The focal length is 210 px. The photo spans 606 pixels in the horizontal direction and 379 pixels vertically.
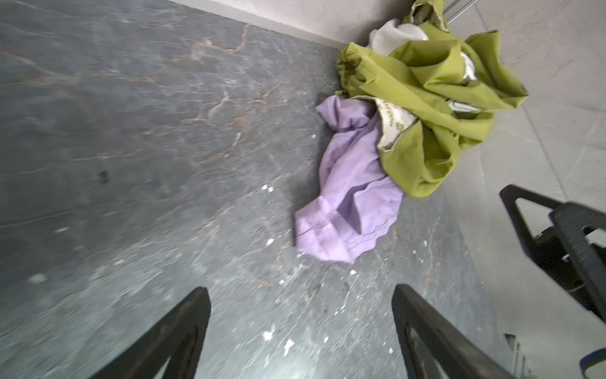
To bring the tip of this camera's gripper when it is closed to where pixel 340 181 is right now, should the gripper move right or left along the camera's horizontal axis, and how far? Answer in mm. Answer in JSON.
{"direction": "right", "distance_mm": 46}

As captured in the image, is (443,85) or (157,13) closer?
(157,13)

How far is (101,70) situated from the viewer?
0.564ft

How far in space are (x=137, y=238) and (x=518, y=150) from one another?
671mm

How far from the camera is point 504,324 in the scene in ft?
1.752

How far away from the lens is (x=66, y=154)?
14.6 centimetres

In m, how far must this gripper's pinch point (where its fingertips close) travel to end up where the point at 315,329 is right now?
0.156

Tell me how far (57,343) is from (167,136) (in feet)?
0.466

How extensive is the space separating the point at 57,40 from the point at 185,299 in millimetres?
215

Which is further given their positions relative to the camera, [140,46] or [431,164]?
[431,164]

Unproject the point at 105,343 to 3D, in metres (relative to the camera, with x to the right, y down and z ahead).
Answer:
(-0.124, 0.096, 0.133)

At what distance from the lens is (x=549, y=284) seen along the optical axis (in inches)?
18.19

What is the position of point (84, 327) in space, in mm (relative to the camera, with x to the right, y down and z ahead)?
(-134, 84, 130)

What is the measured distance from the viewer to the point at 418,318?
0.239 ft

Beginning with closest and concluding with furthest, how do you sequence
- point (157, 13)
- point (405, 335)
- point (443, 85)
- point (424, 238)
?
point (405, 335)
point (157, 13)
point (443, 85)
point (424, 238)

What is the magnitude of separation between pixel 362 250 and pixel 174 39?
31.7 centimetres

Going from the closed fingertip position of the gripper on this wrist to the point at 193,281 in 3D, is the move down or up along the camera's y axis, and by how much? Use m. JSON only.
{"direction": "down", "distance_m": 0.025}

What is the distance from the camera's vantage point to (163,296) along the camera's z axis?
0.509 feet

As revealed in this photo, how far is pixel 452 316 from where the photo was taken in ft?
1.245

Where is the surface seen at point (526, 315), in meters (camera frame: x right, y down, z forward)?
(0.529, 0.299, 0.500)

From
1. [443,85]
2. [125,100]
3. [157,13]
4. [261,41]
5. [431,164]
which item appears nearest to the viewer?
[125,100]

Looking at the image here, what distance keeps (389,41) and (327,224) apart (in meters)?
0.353

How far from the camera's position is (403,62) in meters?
0.352

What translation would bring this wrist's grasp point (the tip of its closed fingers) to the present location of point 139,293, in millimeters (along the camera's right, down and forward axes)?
(-114, 23, 54)

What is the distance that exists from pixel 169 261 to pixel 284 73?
0.256m

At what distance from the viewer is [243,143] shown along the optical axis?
23.1 centimetres

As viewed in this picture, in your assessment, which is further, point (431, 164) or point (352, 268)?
point (431, 164)
